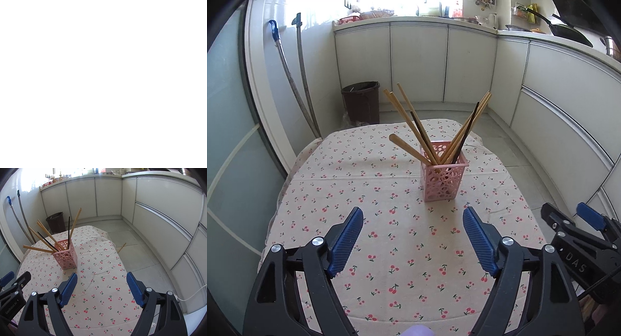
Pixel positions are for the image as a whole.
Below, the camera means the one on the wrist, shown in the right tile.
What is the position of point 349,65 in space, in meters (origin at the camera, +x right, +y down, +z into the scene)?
(-0.477, -0.760, 0.925)

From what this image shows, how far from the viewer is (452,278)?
0.694ft

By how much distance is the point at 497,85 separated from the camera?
39.56 inches

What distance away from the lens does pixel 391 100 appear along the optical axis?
260 millimetres

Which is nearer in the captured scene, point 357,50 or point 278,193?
point 278,193

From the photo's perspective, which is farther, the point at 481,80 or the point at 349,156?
the point at 481,80

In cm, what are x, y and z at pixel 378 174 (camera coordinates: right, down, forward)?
(-8.7, 1.5, 38.4)

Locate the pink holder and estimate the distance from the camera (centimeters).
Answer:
(443,178), 28.1 centimeters

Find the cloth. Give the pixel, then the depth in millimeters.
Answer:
(368, 186), 357 millimeters

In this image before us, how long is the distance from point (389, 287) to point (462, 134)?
0.978ft

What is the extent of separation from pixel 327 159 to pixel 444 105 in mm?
1087

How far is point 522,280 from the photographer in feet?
0.611

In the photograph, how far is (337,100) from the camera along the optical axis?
0.999 metres

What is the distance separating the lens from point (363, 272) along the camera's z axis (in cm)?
21.7

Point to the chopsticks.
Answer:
(411,124)

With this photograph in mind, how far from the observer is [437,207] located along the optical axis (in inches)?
12.54

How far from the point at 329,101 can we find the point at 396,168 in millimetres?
830

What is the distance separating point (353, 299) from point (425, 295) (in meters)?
0.117

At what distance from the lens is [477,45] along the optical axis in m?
0.863

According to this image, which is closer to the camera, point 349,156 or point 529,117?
point 349,156
